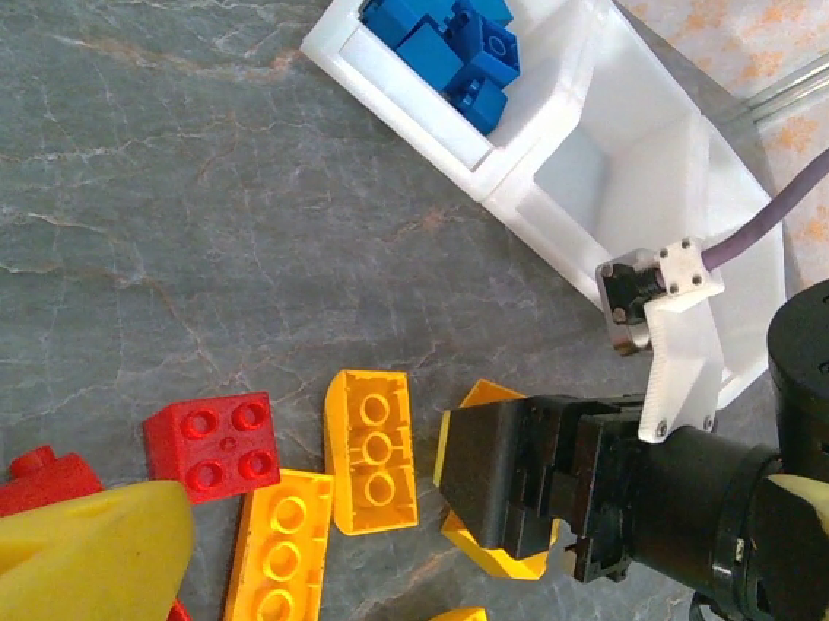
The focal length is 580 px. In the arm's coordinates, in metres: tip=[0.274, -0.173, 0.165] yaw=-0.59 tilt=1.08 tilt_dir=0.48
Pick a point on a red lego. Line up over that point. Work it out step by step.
Red lego: at (209, 443)
Going straight down, the gripper lands at: (180, 536)
Error right in the picture: about -0.008 m (as if seen from straight overhead; perspective puts the point's pixel right of the landing spot)
Error up in the picture: about 0.026 m
Picture right, in the arm's axes = (cos(yaw), sin(yaw)) = (cos(-0.59), sin(-0.59)) = (0.831, -0.556)
Picture up, in the arm's axes = (-sin(yaw), cos(yaw)) = (0.556, 0.831)
Move = error right * picture right + error up * picture up = -0.008 * (0.831, -0.556) + 0.026 * (0.556, 0.831) = (0.008, 0.026) m
New position = tip + move = (0.274, -0.173) + (0.008, 0.026) = (0.282, -0.147) m
Length of the move = sqrt(0.008^2 + 0.026^2) = 0.027 m
Lined up before moving (within 0.02 m)? 0.027 >= 0.02, so no
